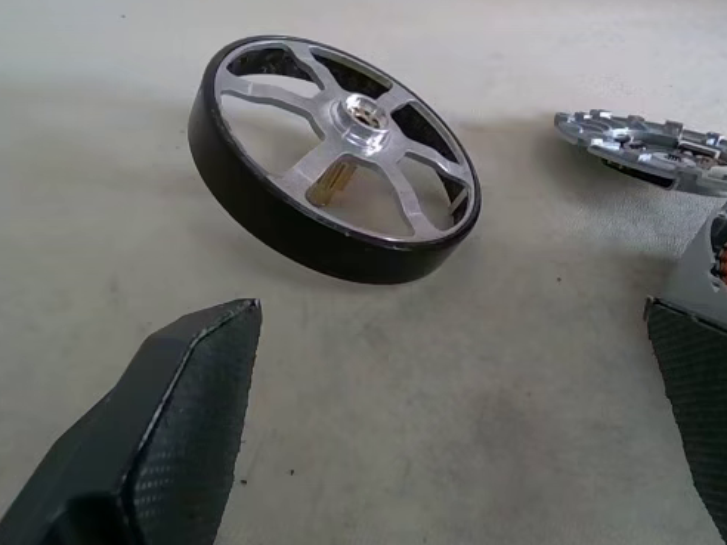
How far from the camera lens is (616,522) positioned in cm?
11.9

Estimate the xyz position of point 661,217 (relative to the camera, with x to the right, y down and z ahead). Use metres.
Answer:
(0.107, -0.020, 0.205)

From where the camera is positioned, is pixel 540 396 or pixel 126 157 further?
pixel 126 157

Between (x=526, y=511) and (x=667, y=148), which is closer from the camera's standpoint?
(x=526, y=511)

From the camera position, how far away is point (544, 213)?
19.5cm

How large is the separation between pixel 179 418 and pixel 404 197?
3.82 inches

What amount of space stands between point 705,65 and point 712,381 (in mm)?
319

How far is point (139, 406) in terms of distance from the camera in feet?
0.216

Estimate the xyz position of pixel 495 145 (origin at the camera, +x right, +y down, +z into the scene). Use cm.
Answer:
(5.0, -4.8, 22.0)

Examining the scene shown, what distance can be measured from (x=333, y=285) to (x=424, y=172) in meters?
0.055

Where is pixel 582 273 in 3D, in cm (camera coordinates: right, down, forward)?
(6.7, 0.1, 17.6)

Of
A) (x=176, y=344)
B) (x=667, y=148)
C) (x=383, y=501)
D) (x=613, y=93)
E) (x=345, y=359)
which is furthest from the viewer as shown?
(x=613, y=93)

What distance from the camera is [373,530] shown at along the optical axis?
0.359 feet

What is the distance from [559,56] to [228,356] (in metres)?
0.271

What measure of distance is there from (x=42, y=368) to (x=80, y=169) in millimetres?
68

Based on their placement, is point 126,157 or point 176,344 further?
point 126,157

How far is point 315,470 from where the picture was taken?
0.381 ft

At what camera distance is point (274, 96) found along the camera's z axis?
0.155m

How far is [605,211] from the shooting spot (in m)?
0.201

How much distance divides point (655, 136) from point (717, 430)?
0.170m

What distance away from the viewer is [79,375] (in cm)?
12.1

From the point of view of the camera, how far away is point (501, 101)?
247 mm

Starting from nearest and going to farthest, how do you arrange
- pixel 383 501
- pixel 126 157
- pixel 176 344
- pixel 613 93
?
pixel 176 344
pixel 383 501
pixel 126 157
pixel 613 93
